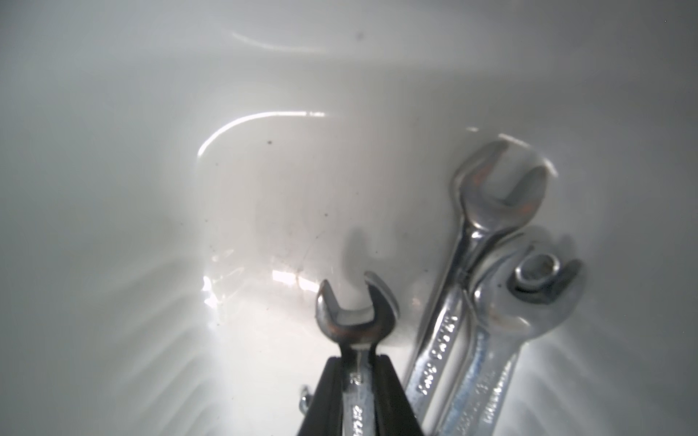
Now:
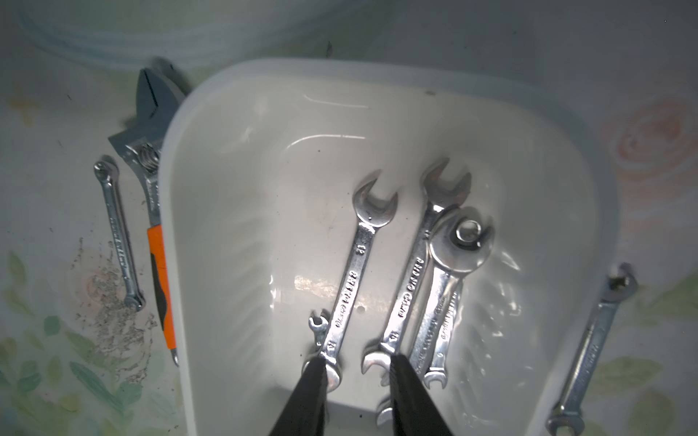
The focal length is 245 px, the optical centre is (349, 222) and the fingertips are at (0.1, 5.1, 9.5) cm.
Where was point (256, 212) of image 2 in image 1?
[170, 253]
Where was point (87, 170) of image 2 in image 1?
out of view
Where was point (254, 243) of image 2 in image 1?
[171, 302]
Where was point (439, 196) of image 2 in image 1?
[486, 212]
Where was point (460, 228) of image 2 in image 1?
[522, 265]
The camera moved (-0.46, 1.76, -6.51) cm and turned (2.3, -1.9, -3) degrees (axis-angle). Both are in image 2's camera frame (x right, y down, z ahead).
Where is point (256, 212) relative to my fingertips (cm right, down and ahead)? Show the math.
Same point in image 1: (170, 253)
Lens distortion: small
Corrected for the turn = (170, 253) rotated by (-2.3, 1.9, 3) degrees = (180, 253)
Parallax in x = 180 - 256 = -76 px
Pixels from centre = 180 - 349 = -169 px
Depth = (focal length × move right - pixels from centre × move ahead) / parallax = (245 × (-0.46) - (-169) × (-6.51)) / (-76) = (-112.7 - 1100.19) / (-76) = -1212.89 / (-76) = 16.0 cm
Right of the camera = (x - centre x) × depth / focal length = (256 - 349) × 16.0 / 245 = -6.1 cm
Down from the camera = (y - centre y) × depth / focal length = (212 - 222) × 16.0 / 245 = -0.7 cm
Offset = (right, down, depth) - fingertips = (-6.1, -0.7, 16.0) - (0.1, 5.1, 9.5) = (-6.2, -5.8, 6.5) cm
Between the fingers? no
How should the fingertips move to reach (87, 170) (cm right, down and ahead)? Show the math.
Same point in image 1: out of view, so can't triangulate
Depth ≈ 18.1 cm
Right of the camera ≈ -19.5 cm
Down from the camera ≈ -3.6 cm
Offset = (right, down, depth) - fingertips = (-19.5, -3.6, 18.1) - (0.1, 5.1, 9.5) = (-19.6, -8.7, 8.6) cm
Between the fingers? no
